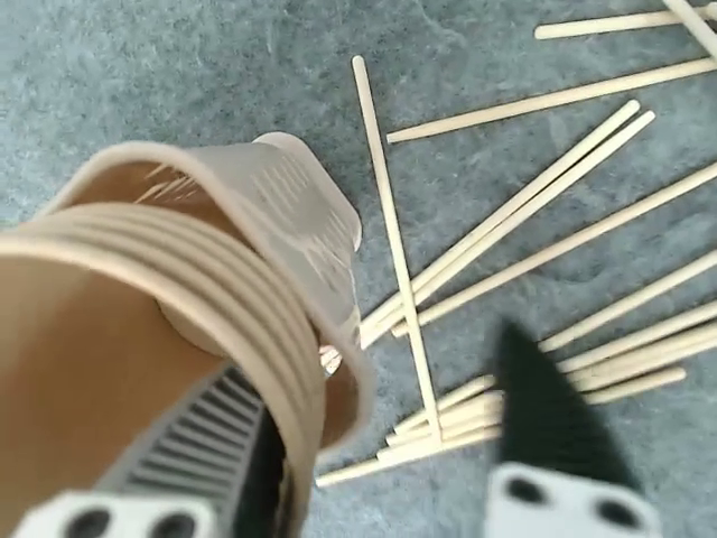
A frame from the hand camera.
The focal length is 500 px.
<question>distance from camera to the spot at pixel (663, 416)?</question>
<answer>24.8 cm.</answer>
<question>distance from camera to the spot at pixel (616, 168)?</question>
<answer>23.6 cm.</answer>
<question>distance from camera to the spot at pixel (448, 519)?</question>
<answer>27.5 cm.</answer>
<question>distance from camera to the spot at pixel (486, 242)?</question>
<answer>24.8 cm.</answer>
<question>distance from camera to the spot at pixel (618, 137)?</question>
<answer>23.1 cm.</answer>
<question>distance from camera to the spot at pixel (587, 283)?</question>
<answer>24.5 cm.</answer>
